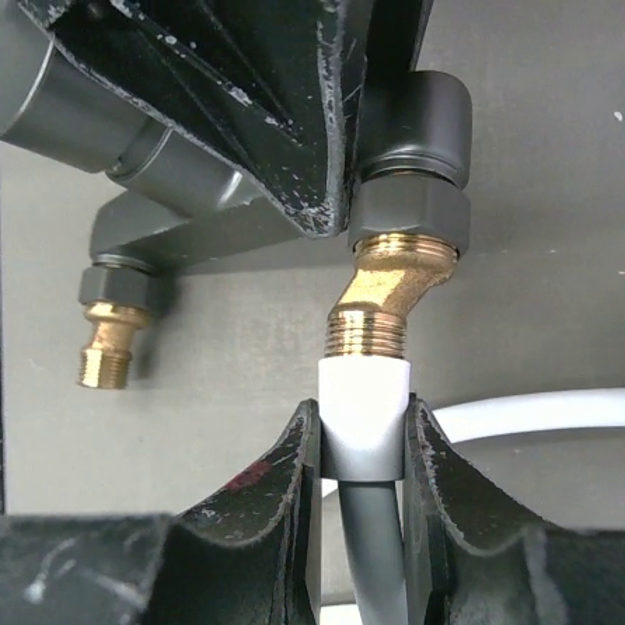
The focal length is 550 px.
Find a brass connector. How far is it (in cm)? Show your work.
Location: (398, 265)
Endpoints: (367, 354), (414, 234)
Size in the image = √((414 − 367)² + (354 − 234)²) = 129 px
Real size ≈ 3.0 cm
Depth = focal length × real size / size in the image = 550 × 3.0 / 129 = 12.8 cm
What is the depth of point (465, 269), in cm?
22.5
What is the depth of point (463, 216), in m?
0.132
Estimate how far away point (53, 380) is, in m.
0.253
